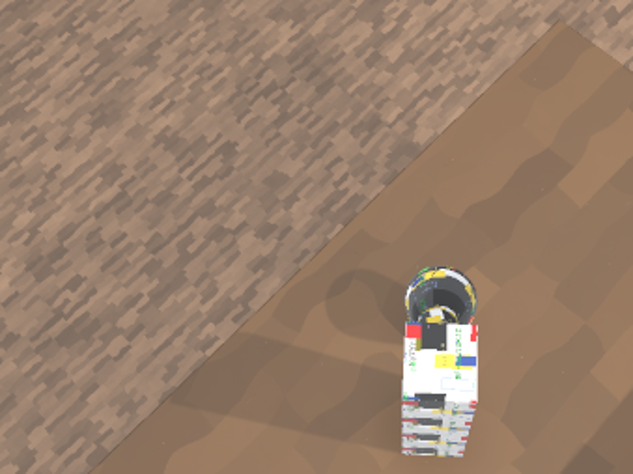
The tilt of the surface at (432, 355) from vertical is 90°.
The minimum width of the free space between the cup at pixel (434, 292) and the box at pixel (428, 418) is 3.3 cm.
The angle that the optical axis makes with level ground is 67°.
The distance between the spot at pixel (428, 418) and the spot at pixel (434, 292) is 20.7 cm.
